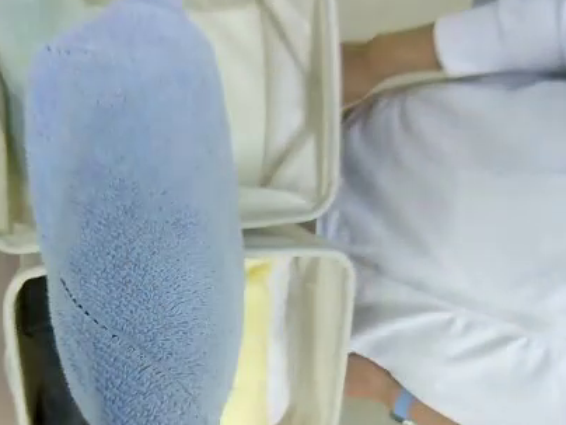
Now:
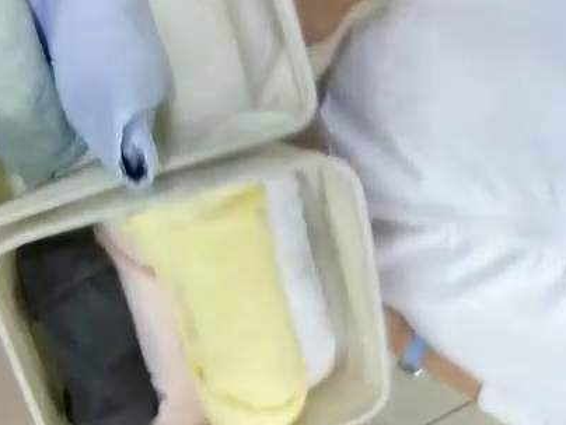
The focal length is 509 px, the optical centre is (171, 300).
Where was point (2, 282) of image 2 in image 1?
[15, 302]
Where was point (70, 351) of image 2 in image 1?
[60, 373]
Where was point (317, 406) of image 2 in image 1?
out of view
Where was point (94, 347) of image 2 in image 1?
hidden
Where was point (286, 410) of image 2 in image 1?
out of view
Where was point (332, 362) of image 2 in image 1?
[285, 416]
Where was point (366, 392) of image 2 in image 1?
out of view
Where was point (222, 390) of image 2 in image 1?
out of view
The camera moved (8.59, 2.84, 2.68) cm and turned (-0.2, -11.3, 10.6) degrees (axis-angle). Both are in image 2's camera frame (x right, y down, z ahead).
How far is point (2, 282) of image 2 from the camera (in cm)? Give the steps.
Same point in image 1: (15, 302)
Lens distortion: too large to triangulate
Depth by eye ≈ 36.9 cm
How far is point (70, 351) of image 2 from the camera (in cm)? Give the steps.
Same point in image 1: (60, 373)
Lens distortion: small
With the camera's turn undone = (60, 373) rotated by (0.2, 11.3, -10.6) degrees = (176, 379)
Parallax in x = 176 - 70 = 106 px
Pixels from centre = 176 - 171 = 5 px
Depth = (focal length · move right - pixels from centre · move ahead) / parallax = (509 · 8.59 - 5 · 2.68) / 106 = (4372.31 - 13.4) / 106 = 4358.91 / 106 = 41.1 cm
